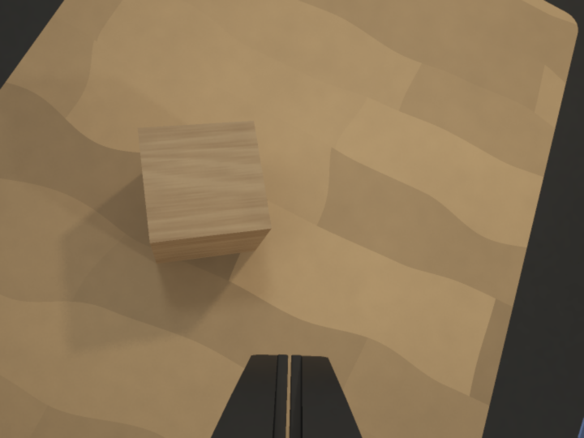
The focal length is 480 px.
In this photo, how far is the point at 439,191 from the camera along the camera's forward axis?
268 mm

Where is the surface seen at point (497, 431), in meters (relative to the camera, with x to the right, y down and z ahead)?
(0.104, 0.107, 0.240)

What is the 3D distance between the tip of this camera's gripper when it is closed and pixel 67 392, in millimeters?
139

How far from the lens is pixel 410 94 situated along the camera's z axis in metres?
0.281

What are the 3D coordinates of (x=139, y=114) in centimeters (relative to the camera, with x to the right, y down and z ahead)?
(-7.7, -5.3, 24.2)

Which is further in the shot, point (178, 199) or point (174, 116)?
point (174, 116)

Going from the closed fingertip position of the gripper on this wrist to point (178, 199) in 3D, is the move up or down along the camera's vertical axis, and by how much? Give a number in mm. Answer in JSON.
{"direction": "up", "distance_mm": 41}

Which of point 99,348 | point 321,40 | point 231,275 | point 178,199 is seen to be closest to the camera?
point 178,199

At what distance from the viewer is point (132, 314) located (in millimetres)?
217

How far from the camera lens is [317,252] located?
0.243 m

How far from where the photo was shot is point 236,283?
230 mm

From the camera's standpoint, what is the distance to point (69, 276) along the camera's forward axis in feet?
0.706

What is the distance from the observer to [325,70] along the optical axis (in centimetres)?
27.2

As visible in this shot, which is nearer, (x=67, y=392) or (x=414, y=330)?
(x=67, y=392)

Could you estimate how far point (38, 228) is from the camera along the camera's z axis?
0.218m

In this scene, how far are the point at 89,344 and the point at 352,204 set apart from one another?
14.4 cm

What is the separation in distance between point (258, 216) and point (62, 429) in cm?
12.2

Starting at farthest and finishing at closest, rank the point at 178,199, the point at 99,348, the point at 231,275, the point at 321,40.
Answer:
1. the point at 321,40
2. the point at 231,275
3. the point at 99,348
4. the point at 178,199

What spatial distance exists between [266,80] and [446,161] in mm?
112

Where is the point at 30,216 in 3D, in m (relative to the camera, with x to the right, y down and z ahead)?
(-0.120, -0.001, 0.218)

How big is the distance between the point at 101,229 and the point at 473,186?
201 mm

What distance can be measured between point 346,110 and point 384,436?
0.170m

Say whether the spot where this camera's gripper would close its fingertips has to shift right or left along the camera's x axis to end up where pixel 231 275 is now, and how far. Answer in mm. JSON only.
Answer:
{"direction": "left", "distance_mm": 29}

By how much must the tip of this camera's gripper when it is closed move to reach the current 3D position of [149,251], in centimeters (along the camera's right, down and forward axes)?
(-6.7, -1.8, 11.5)

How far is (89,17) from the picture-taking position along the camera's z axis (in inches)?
9.82

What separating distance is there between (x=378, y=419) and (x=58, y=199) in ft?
0.602

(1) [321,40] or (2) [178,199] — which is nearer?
(2) [178,199]
